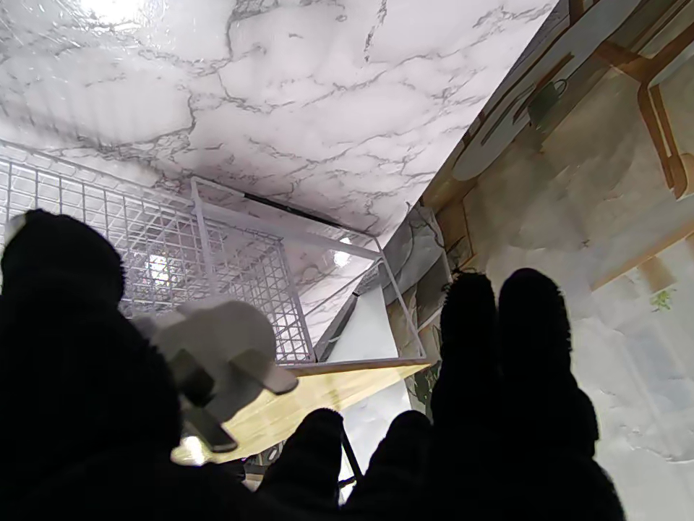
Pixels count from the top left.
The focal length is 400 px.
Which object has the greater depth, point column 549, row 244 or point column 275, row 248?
point column 549, row 244
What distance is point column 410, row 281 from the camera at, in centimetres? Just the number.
95.5
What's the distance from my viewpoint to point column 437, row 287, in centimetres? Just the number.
84.4
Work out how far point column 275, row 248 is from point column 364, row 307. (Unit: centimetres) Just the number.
78.0
